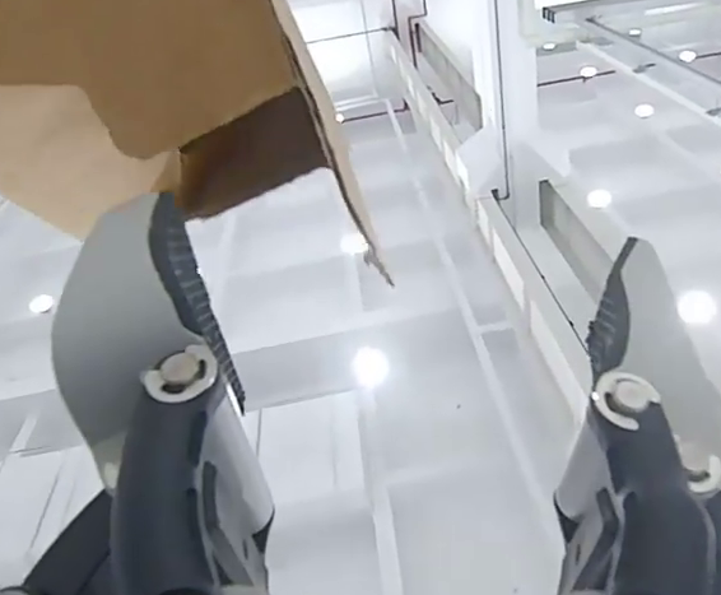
The spot at (268, 46) vs the spot at (128, 348): is the first one farther from the camera? yes
Compared with the spot at (419, 558), is the spot at (395, 340) farther from the camera? yes
Along the viewing direction, how far away is the spot at (513, 172)? Reply in plain English. The spot at (513, 172) lies at roughly 22.8ft from the camera.
Compute the depth of the spot at (526, 347) in camera coordinates. Reply in plain English. Looking through the camera, the spot at (526, 347) is about 19.2ft away.
Checking: how far is the spot at (419, 558) from the spot at (513, 172)? Reply in plain English. As the crow flies, the spot at (419, 558) to the spot at (513, 172) is 14.1ft.
Need depth of the spot at (516, 56) from the camera. Reply in plain English. Seen from the camera, the spot at (516, 56) lies at a depth of 21.4ft.
Distance of the spot at (516, 56) relative to the spot at (395, 340)? Reply in plain English. A string stretched from the spot at (395, 340) to the spot at (516, 56) would measure 11.2ft.
